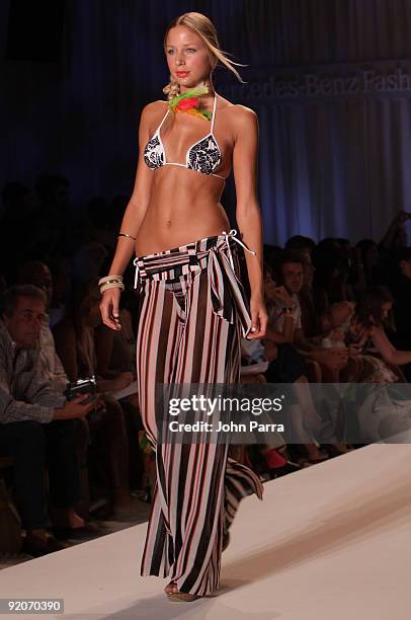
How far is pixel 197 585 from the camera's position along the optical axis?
365 cm

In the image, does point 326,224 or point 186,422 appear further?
point 326,224

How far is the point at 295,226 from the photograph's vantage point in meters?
11.4

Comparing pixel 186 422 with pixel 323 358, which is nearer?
pixel 186 422

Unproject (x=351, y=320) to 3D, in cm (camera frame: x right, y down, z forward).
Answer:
(59, 4, 855)

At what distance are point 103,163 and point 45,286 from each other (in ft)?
14.7

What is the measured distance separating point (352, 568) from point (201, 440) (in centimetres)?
51

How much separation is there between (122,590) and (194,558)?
0.87 ft

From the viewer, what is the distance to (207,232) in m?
3.68

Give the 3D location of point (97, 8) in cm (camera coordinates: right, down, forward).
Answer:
(-54, -150, 1061)

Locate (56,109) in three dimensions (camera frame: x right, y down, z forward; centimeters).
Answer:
(-72, -97, 1031)

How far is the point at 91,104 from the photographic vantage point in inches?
414

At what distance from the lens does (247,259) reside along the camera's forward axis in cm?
369

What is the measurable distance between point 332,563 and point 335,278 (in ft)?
16.9

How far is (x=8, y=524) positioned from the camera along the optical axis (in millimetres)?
5020

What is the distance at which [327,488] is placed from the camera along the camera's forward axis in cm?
561

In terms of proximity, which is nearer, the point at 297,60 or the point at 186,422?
the point at 186,422

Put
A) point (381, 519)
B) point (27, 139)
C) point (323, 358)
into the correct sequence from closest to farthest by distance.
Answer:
point (381, 519) → point (323, 358) → point (27, 139)

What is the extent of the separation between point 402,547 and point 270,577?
429mm

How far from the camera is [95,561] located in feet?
14.0

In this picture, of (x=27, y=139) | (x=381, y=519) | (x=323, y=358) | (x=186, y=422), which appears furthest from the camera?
(x=27, y=139)

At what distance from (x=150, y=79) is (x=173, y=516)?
281 inches

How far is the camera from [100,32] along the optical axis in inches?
416
